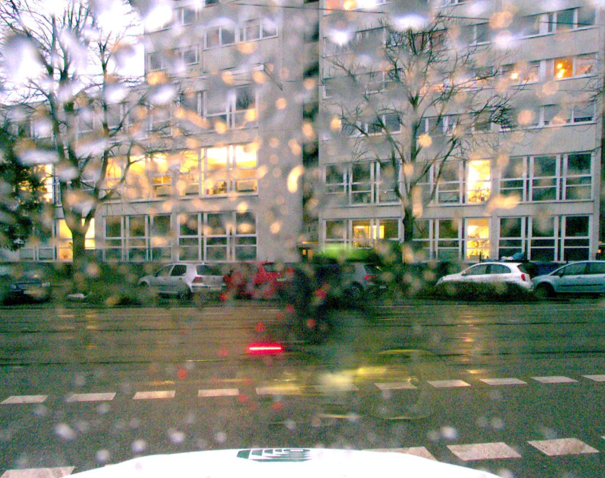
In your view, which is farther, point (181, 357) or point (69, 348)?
point (69, 348)

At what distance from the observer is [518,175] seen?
33.9m

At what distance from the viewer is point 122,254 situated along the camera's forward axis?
27.4 m

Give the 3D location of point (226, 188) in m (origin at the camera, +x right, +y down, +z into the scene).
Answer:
(-4.63, -2.89, 26.48)

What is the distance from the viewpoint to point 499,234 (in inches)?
1176

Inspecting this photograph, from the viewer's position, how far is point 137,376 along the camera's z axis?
5.61m

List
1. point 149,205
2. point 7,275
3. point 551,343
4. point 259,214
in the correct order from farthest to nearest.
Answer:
1. point 149,205
2. point 259,214
3. point 7,275
4. point 551,343

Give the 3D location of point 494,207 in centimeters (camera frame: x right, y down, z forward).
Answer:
(1203, -188, 2992)

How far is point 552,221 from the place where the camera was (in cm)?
3312

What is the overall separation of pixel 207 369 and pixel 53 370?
212 cm

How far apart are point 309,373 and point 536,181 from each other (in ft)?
112

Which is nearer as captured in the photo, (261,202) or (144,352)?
(144,352)

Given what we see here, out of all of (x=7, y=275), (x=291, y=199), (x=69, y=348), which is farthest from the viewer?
(x=291, y=199)

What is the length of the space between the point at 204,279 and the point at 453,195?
20.5 m

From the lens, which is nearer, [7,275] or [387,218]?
[7,275]

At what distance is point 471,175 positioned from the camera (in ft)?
112

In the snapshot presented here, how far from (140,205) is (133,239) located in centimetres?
434

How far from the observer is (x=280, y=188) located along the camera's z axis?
27.8m

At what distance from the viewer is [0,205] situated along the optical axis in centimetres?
2008

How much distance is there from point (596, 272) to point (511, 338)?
13306 mm

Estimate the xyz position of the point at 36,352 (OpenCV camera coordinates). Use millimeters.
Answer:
(-4304, 1786, 6782)

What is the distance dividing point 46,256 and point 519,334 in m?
29.6

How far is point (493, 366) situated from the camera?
6291 mm
